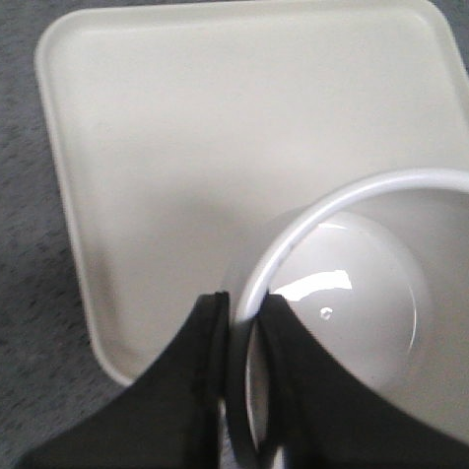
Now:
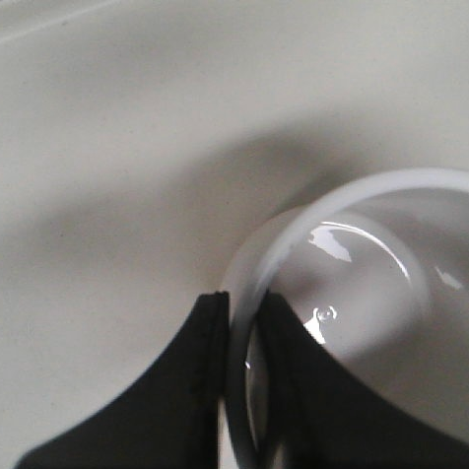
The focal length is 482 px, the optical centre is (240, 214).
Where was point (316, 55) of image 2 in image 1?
[328, 78]
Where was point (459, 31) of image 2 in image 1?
[405, 84]
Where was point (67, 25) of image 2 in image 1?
[194, 30]
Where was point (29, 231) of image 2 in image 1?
[156, 135]
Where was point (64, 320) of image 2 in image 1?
[170, 191]
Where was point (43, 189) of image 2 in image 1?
[168, 114]
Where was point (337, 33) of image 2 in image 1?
[340, 69]
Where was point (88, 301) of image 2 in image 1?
[185, 183]
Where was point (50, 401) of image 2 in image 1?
[155, 237]
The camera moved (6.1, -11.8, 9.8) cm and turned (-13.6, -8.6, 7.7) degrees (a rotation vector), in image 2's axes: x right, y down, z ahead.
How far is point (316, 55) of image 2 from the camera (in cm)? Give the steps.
In image 1: (328, 78)
Lens distortion: small
Without the rotation = (328, 78) rotated by (13.6, 8.6, -7.7) degrees = (389, -84)
Parallax in y = -84 - 55 = -139 px
Pixels from centre = -84 - 214 = -298 px
Depth = (focal length * move down - pixels from centre * move ahead) / parallax = (482 * (-11.8) - (-298) * 9.8) / (-139) = (-5687.6 - (-2920.4)) / (-139) = -2767.2 / (-139) = 19.9 cm
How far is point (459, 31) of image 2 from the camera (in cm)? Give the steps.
In image 1: (405, 84)
Lens distortion: small
Without the rotation = (405, 84) rotated by (13.6, 8.6, -7.7) degrees = (484, -96)
Parallax in y = -96 - 31 = -127 px
Pixels from centre = -96 - 214 = -310 px
Depth = (focal length * move down - pixels from centre * move ahead) / parallax = (482 * (-11.8) - (-310) * 9.8) / (-127) = (-5687.6 - (-3038)) / (-127) = -2649.6 / (-127) = 20.9 cm
